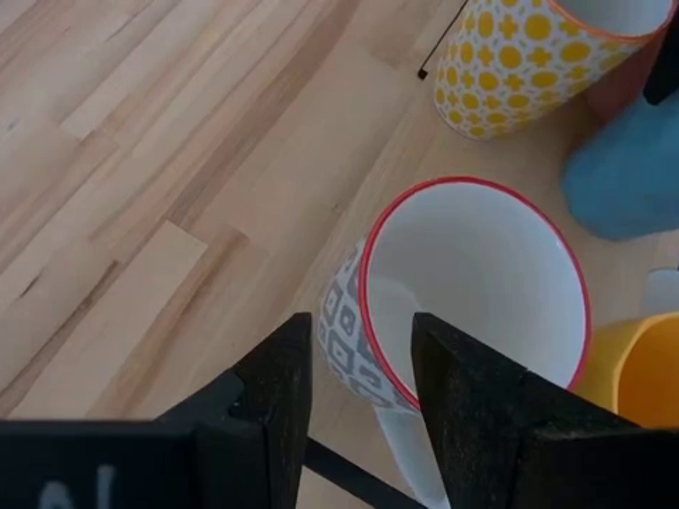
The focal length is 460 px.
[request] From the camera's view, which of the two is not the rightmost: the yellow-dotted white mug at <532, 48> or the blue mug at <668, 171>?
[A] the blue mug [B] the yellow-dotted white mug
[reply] B
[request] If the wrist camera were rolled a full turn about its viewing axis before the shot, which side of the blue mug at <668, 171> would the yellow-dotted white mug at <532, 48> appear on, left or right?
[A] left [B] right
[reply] A
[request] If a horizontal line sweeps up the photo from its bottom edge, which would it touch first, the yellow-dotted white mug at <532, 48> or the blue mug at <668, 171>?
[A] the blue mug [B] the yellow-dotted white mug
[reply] A
